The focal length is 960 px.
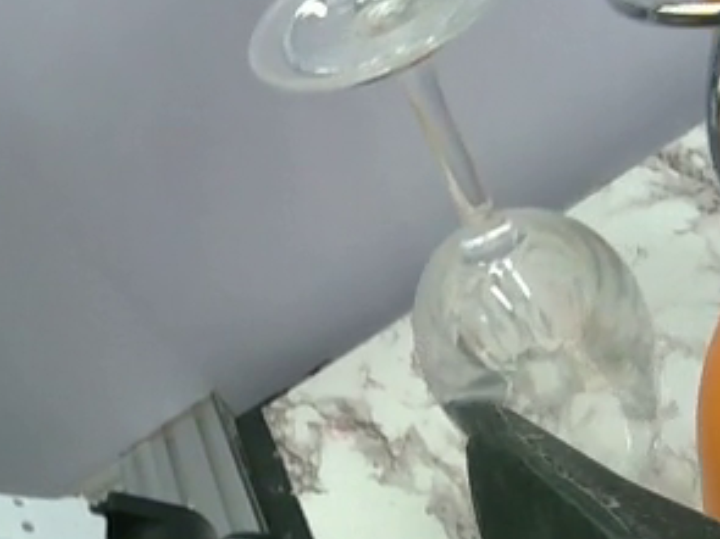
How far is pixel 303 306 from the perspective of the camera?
2.459 ft

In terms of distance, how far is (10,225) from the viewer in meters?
0.648

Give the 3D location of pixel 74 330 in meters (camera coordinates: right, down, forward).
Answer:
(-0.214, 0.046, 0.697)

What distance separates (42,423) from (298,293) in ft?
0.736

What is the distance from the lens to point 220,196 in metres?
0.690

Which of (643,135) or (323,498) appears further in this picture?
(643,135)

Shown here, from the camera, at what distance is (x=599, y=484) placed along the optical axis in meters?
0.109

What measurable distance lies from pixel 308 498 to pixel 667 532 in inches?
21.53

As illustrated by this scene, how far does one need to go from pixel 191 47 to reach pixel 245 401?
0.947ft

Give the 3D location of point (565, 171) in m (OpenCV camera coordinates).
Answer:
(0.158, -0.076, 0.775)

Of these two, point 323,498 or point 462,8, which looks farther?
point 323,498

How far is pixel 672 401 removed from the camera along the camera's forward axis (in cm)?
55.0

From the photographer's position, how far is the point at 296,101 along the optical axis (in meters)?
0.679

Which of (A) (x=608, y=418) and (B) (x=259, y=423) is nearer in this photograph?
(A) (x=608, y=418)

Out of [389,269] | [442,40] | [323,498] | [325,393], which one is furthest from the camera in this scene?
[389,269]

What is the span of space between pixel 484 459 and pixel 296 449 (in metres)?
0.538

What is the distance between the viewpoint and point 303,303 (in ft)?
2.456

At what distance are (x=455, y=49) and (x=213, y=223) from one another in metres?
0.213

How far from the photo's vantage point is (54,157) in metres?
0.639

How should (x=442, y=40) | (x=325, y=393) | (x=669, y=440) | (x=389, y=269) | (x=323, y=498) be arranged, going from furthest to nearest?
(x=389, y=269) > (x=325, y=393) > (x=323, y=498) > (x=669, y=440) > (x=442, y=40)

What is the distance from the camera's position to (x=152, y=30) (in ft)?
2.057

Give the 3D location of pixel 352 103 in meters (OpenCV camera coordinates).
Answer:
(-0.007, -0.118, 0.694)

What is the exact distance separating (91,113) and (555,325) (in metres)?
0.439
